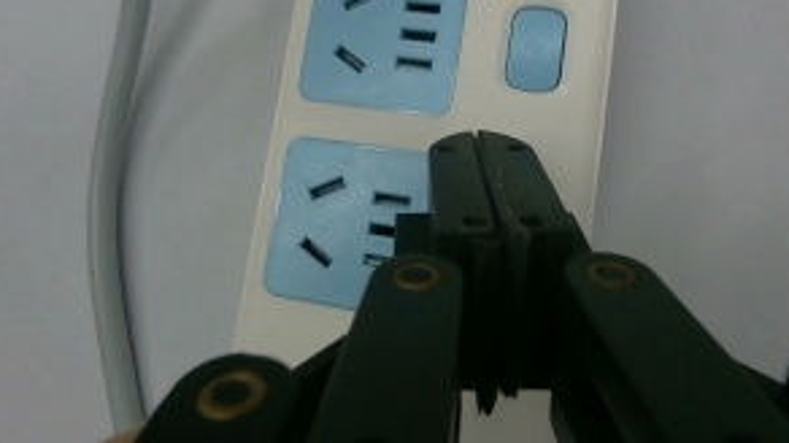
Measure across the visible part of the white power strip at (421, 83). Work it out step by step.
Physical size ≈ 6.9 cm
Edges: (287, 61), (604, 114)
Apparent size = sqrt((604 - 287)^2 + (114 - 61)^2) = 321 px
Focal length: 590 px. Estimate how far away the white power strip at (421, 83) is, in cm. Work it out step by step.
Distance from the camera = focal length * physical size / apparent size = 590 * 6.9 / 321 = 12.7 cm
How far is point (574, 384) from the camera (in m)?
0.072
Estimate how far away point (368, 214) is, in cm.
12.3
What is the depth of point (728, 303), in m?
0.137
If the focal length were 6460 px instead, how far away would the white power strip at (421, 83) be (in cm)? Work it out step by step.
Distance from the camera = focal length * physical size / apparent size = 6460 * 6.9 / 321 = 138.9 cm
